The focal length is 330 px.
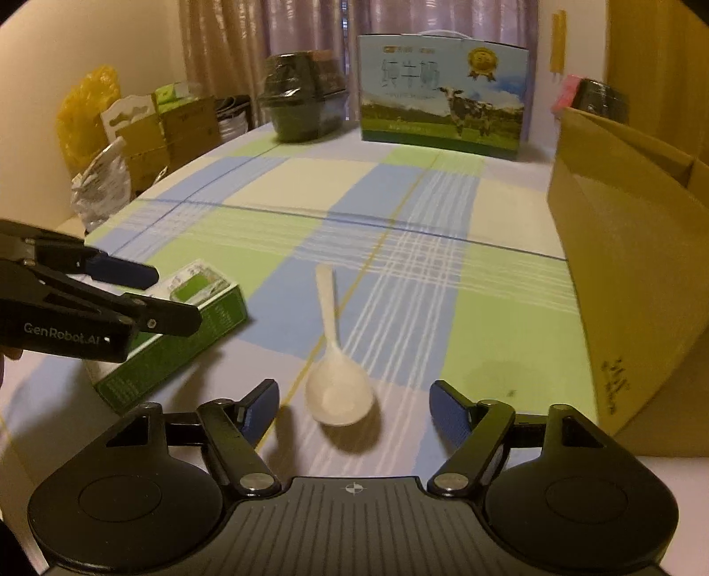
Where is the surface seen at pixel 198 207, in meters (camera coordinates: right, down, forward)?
(-0.193, -0.125, 0.374)

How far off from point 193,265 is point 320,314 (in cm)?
9.7

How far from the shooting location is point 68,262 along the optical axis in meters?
0.148

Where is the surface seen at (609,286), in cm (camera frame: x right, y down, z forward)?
(16.0, -1.3, 16.2)

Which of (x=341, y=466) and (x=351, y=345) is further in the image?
(x=351, y=345)

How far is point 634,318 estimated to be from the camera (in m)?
0.125

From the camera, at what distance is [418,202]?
0.347 metres

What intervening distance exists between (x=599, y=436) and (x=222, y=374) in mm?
188

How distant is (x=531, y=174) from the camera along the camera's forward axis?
423mm

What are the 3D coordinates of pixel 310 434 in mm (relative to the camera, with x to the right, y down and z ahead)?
(-21, 64, 157)

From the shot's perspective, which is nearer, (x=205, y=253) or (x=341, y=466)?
(x=341, y=466)

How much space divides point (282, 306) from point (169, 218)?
247 millimetres

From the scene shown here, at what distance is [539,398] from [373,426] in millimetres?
96

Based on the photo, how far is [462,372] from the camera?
0.597ft

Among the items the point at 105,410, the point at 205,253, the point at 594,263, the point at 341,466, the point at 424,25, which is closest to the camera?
the point at 341,466

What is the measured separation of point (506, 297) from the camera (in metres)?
0.229

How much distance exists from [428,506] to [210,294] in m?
0.182

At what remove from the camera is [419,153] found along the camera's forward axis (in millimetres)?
475

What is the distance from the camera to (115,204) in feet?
3.002

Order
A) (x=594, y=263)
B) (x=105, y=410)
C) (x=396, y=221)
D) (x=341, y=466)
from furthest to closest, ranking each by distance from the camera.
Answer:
(x=396, y=221), (x=594, y=263), (x=105, y=410), (x=341, y=466)

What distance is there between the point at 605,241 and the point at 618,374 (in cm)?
9.4

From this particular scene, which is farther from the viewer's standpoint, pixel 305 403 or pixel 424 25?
pixel 424 25

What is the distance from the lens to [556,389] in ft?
0.545
